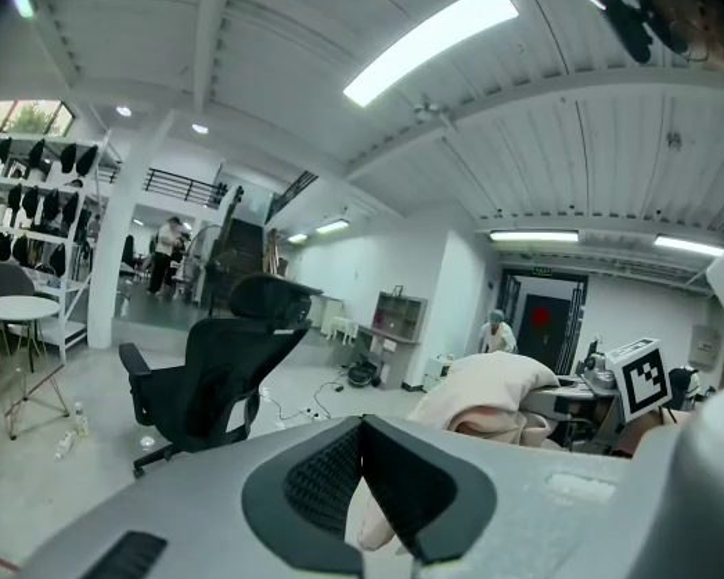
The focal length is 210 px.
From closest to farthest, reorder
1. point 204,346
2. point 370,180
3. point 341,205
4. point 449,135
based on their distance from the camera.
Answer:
1. point 204,346
2. point 449,135
3. point 370,180
4. point 341,205

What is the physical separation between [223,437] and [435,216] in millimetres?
3436

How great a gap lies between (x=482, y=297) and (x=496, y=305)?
1012 millimetres

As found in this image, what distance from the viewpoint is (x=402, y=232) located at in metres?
3.538

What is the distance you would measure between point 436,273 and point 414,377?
5.025 ft

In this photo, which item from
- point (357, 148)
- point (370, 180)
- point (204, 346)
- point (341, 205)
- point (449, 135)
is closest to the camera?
point (204, 346)

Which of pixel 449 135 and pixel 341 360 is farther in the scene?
pixel 341 360

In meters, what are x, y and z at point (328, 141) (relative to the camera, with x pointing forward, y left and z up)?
(2.384, 0.421, 1.886)

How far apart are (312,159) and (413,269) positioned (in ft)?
6.984

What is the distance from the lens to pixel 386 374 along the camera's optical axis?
105.30 inches

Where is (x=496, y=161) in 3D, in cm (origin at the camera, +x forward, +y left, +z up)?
(191.3, -147.1, 145.1)

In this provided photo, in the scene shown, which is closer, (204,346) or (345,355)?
(204,346)

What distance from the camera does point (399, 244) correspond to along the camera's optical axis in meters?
3.535

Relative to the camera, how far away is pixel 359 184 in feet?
9.739

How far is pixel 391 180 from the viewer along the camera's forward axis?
2.945 meters

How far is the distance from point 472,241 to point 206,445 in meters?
4.013

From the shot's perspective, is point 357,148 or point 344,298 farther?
point 344,298

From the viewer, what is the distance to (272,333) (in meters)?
0.612

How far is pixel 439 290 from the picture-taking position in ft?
9.453

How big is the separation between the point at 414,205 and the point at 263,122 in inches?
101.39

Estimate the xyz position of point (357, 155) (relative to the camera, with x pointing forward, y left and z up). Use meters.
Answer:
(2.561, 0.058, 1.784)

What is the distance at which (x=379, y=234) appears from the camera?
399.1 centimetres

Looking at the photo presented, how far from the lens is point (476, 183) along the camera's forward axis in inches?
94.74
